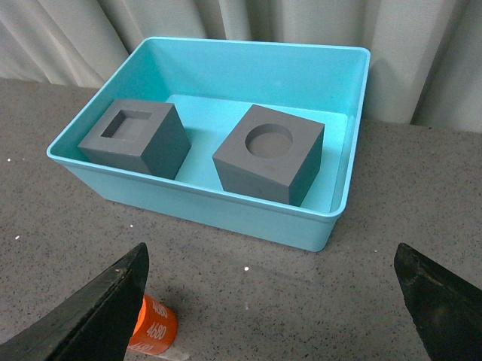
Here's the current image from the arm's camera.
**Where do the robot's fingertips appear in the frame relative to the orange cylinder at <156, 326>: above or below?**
Above.

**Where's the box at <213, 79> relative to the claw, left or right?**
Left.

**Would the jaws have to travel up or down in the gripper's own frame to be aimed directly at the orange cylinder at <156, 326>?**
Down.

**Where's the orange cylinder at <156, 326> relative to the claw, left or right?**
Left.

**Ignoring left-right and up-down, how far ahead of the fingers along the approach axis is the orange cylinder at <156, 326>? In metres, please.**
Around 0.083 metres.

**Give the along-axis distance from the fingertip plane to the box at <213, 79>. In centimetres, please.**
Around 41.2 centimetres.

